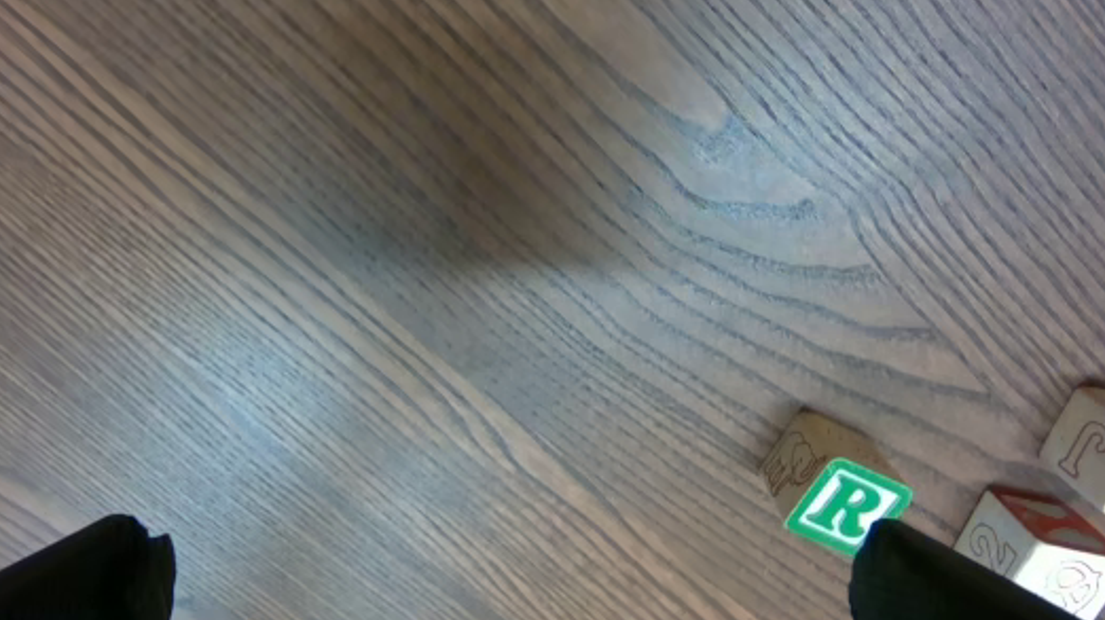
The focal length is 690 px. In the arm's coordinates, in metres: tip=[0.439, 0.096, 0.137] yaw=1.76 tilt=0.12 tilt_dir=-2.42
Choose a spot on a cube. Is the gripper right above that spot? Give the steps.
Cube: at (1027, 536)
Spot straight below the gripper: (513, 268)
Gap right in the picture: about 0.170 m
Gap up in the picture: about -0.078 m
Picture right, in the arm's axes = (cos(yaw), sin(yaw)) = (cos(1.76), sin(1.76)) = (-0.188, 0.982)
Picture up, in the arm's axes = (-sin(yaw), cos(yaw)) = (-0.982, -0.188)
Move = gap right * picture right + gap up * picture up = 0.170 * (-0.188, 0.982) + (-0.078) * (-0.982, -0.188) = (0.045, 0.182) m
Target = tip + move = (0.439, 0.096) + (0.045, 0.182) = (0.484, 0.278) m
Length of the move = sqrt(0.045^2 + 0.182^2) = 0.187 m
Lined up (within 0.02 m)? 0.187 >= 0.02, so no
